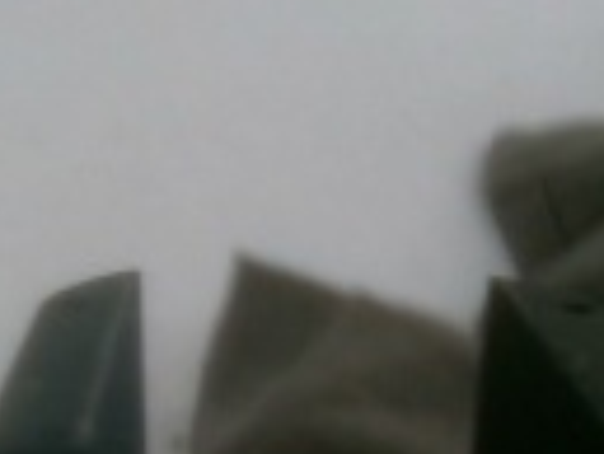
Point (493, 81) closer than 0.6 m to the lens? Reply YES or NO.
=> YES
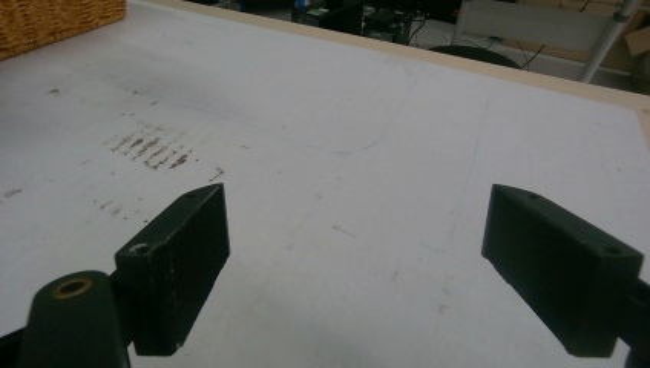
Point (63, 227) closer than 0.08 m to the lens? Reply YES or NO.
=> NO
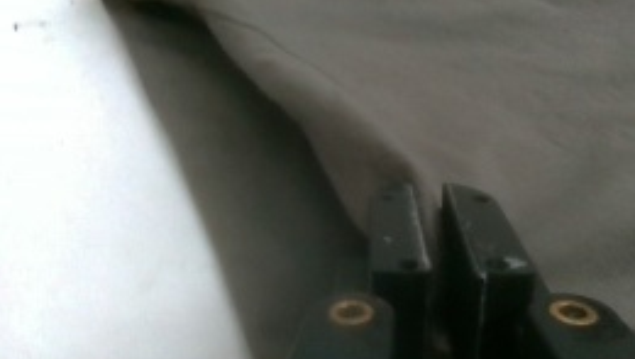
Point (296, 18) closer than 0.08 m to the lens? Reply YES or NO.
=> NO
